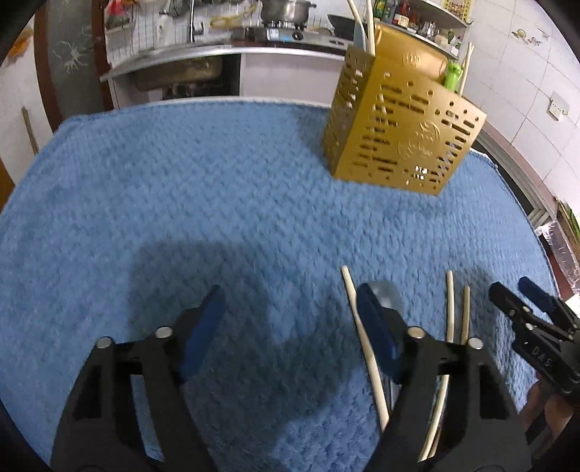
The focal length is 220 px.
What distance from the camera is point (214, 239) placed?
0.525 ft

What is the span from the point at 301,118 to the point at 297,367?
0.30 m

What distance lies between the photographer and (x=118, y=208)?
161 mm

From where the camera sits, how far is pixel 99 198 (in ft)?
0.54

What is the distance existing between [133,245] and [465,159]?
1.869ft

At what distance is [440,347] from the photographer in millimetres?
61

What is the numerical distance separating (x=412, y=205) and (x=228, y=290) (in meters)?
0.20

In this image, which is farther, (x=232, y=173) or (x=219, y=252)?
(x=232, y=173)

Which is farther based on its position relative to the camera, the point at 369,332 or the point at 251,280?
the point at 251,280

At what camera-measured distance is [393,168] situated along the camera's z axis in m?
0.21

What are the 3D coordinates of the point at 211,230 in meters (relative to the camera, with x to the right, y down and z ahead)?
(-0.059, -0.001, 0.163)

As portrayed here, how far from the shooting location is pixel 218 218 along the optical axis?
0.17 metres

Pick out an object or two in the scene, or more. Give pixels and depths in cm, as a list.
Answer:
- metal spoon (386, 294): 14.0 cm
- sink (178, 69): 68.7 cm
- blue towel (181, 174): 19.3 cm
- yellow perforated utensil holder (402, 123): 16.6 cm

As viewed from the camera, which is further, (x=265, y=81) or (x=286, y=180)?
(x=265, y=81)

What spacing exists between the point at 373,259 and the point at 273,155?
0.474 ft

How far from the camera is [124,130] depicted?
0.767 feet

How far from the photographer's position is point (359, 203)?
205mm

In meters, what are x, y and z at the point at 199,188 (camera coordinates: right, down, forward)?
(-0.080, -0.039, 0.187)
